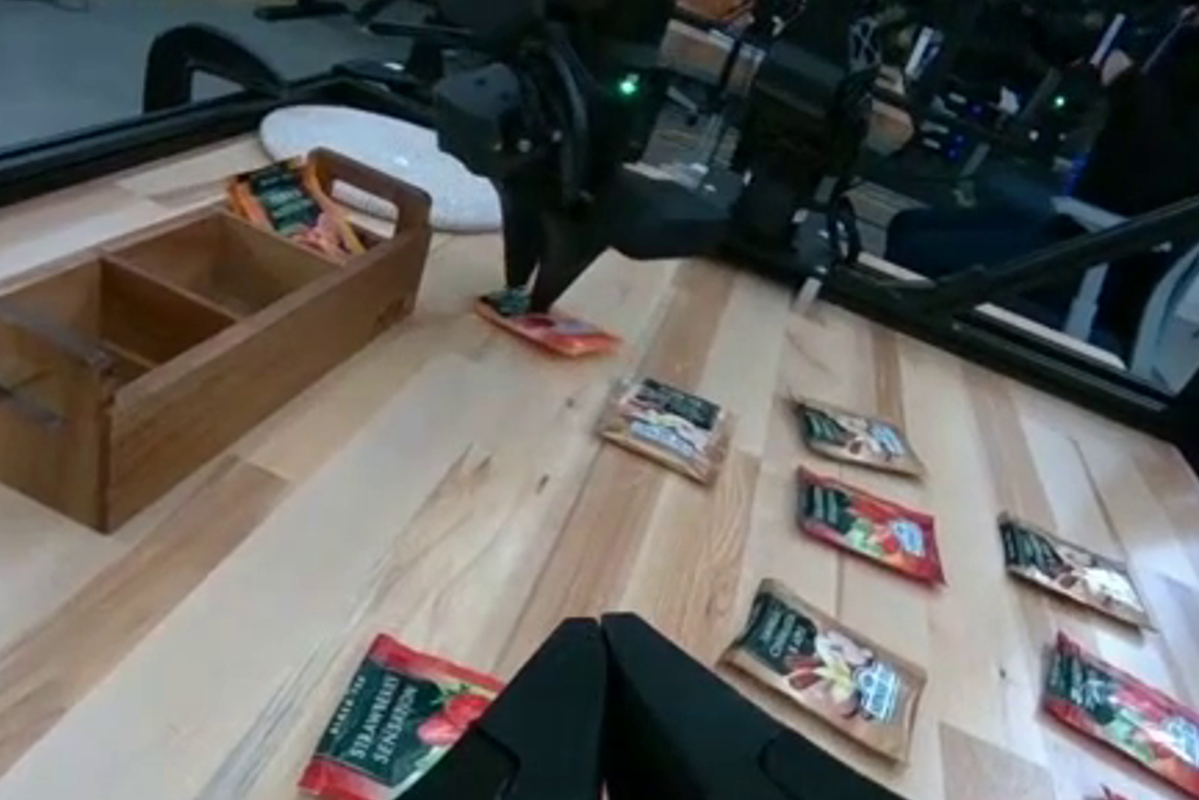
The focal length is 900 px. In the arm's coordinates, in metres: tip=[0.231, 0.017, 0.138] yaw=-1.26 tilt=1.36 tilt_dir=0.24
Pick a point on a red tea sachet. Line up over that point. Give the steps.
Red tea sachet: at (1100, 701)
Going straight down, the gripper lands: below the picture
Error right in the picture ≈ 0.293 m
Error up in the picture ≈ 0.197 m
Picture right, in the arm's axes = (cos(yaw), sin(yaw)) = (cos(-1.26), sin(-1.26)) = (0.306, -0.952)
Picture up, in the arm's axes = (-sin(yaw), cos(yaw)) = (0.952, 0.306)
Move = error right × picture right + error up × picture up = 0.293 × (0.306, -0.952) + 0.197 × (0.952, 0.306) = (0.277, -0.219) m
New position = tip + move = (0.231, 0.017) + (0.277, -0.219) = (0.508, -0.202) m
Length of the move = √(0.277² + (-0.219)²) = 0.353 m
Already lined up (within 0.02 m)? 0.353 ≥ 0.02, so no
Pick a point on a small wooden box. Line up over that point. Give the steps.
Small wooden box: at (103, 369)
Going straight down, the gripper lands: below the picture
Error right in the picture ≈ -0.118 m
Error up in the picture ≈ 0.164 m
Picture right, in the arm's axes = (cos(yaw), sin(yaw)) = (cos(-1.26), sin(-1.26)) = (0.306, -0.952)
Picture up, in the arm's axes = (-sin(yaw), cos(yaw)) = (0.952, 0.306)
Move = error right × picture right + error up × picture up = -0.118 × (0.306, -0.952) + 0.164 × (0.952, 0.306) = (0.120, 0.163) m
New position = tip + move = (0.231, 0.017) + (0.120, 0.163) = (0.351, 0.180) m
Length of the move = √(0.120² + 0.163²) = 0.202 m
Already lined up (within 0.02 m)? 0.202 ≥ 0.02, so no
